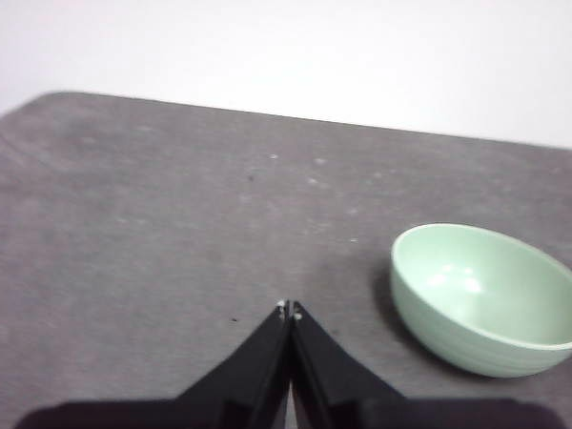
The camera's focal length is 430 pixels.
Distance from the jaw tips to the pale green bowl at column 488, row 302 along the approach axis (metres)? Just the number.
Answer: 0.200
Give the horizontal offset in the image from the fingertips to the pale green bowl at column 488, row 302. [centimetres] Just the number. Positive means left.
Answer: -16.4
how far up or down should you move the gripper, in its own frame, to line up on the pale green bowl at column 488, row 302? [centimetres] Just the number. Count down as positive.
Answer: 11.1
